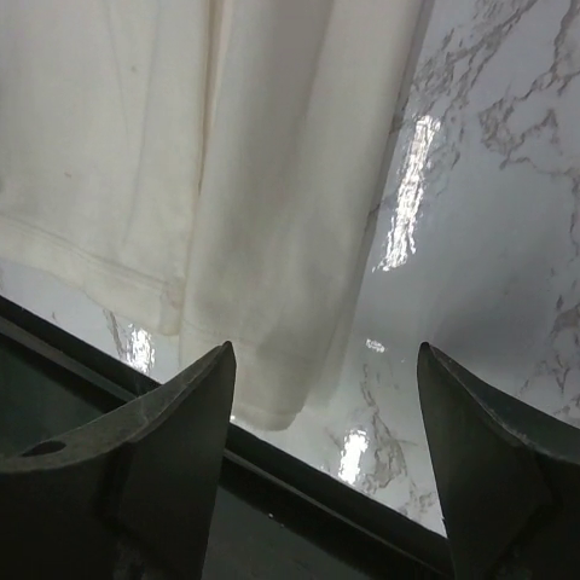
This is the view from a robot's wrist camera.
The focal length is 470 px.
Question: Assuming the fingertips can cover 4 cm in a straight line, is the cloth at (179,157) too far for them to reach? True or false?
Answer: true

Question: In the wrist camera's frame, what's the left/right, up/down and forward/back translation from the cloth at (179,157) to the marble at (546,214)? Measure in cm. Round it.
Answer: right by 12 cm, down by 3 cm, back by 6 cm

